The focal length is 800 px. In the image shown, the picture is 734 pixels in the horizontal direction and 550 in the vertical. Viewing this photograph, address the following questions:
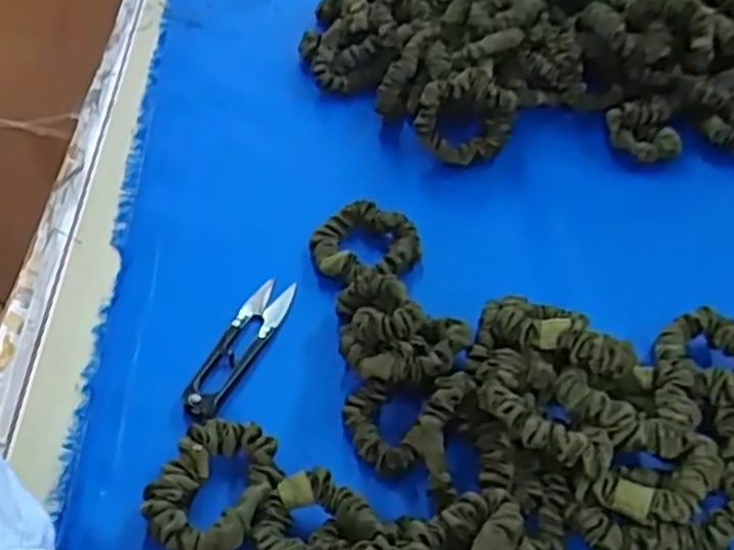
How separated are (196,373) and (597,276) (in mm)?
271

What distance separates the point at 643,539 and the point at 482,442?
0.240 feet

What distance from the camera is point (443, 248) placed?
0.52 m

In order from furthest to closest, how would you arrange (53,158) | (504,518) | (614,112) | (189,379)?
(53,158) → (614,112) → (189,379) → (504,518)

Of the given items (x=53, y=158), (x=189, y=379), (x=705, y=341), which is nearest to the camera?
(x=189, y=379)

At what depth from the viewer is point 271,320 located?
426mm

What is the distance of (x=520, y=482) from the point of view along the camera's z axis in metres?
0.36

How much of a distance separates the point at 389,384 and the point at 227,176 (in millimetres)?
204

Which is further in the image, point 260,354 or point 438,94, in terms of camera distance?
point 438,94

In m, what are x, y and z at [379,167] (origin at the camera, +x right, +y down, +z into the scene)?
(0.006, -0.069, 0.538)

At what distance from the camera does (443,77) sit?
52.0 centimetres

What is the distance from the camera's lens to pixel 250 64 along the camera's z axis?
0.62 metres

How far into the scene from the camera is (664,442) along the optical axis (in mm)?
341

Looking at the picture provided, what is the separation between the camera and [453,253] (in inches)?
20.40

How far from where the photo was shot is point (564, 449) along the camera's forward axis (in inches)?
13.15

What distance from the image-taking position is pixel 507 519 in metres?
0.31

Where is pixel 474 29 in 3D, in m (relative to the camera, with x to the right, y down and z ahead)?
(0.067, -0.160, 0.559)

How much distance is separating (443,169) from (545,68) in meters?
0.11

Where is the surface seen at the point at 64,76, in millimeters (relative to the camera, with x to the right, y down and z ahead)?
(-356, -234, 920)

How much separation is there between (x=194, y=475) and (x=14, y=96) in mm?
774

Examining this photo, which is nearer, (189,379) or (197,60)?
(189,379)

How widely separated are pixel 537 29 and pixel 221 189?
266 millimetres

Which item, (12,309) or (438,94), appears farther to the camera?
(438,94)
